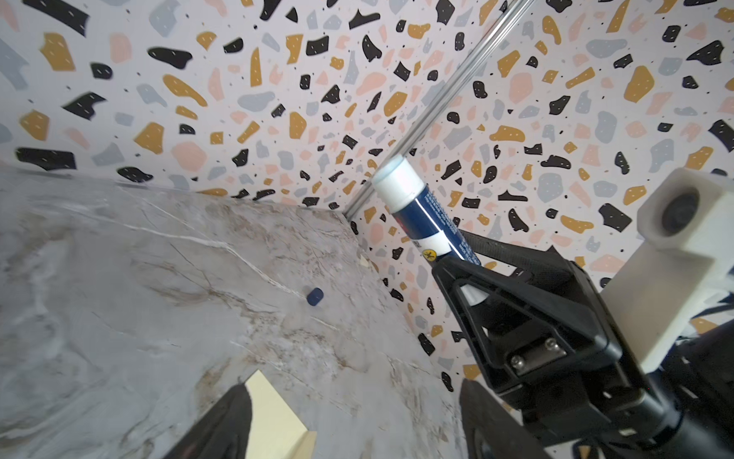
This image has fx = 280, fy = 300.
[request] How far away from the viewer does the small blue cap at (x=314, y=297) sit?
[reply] 0.539 meters
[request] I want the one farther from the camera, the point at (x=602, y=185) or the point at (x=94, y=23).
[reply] the point at (x=602, y=185)
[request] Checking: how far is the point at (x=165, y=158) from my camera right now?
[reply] 0.478 meters
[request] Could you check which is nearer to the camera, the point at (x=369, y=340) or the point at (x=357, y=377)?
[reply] the point at (x=357, y=377)
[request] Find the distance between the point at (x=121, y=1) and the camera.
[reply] 0.322 meters
